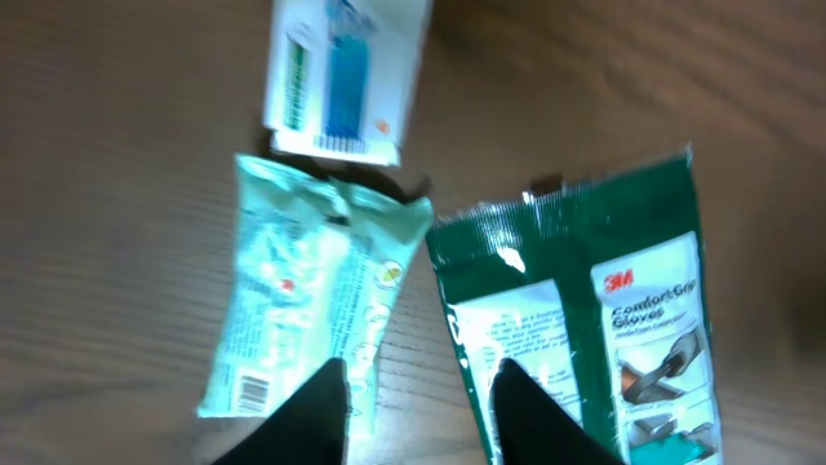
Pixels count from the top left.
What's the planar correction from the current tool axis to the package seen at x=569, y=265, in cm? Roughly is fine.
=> Right: 8 cm / down: 3 cm
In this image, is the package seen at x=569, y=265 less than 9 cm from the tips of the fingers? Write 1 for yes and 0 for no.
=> 0
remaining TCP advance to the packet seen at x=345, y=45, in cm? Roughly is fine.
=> Roughly 10 cm
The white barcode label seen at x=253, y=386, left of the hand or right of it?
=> Left
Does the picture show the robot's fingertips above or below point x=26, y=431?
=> Above
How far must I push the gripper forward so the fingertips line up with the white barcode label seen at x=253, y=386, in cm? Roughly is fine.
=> Roughly 7 cm
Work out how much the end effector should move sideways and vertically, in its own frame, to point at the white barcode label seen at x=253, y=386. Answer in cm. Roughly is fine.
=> Left: 7 cm / down: 7 cm
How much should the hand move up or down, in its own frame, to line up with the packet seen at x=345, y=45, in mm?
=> Up: 66 mm
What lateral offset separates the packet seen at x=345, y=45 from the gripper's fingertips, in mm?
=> Left: 26 mm
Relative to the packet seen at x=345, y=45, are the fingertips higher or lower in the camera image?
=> Lower
